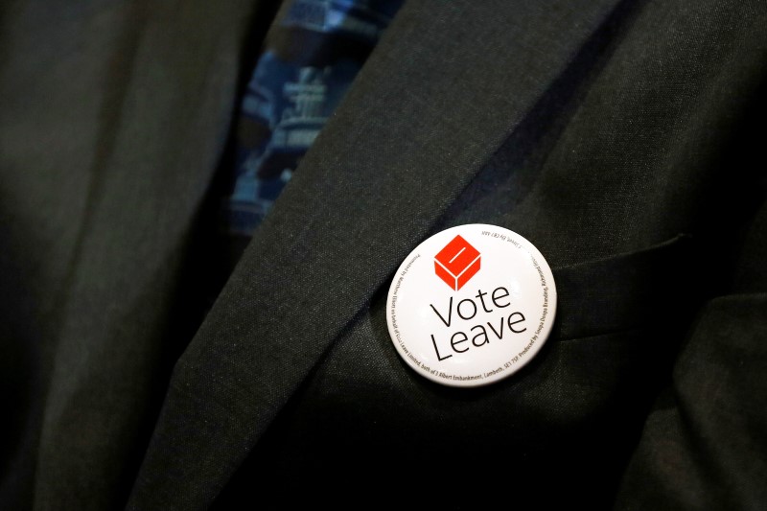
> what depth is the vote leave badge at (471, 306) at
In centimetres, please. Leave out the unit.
22
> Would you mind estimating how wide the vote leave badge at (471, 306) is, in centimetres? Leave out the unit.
4
